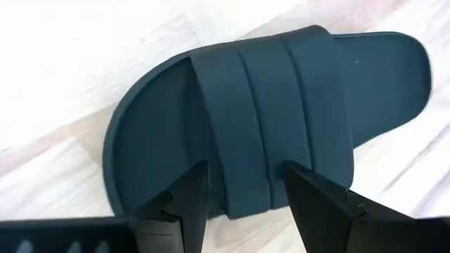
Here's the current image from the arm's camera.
Can you tell me how I should move the hand, sideways, vertically and forward or back, to get to the matte black slide sandal at (x=267, y=133)?
right 1.0 centimetres, up 1.5 centimetres, forward 0.7 centimetres
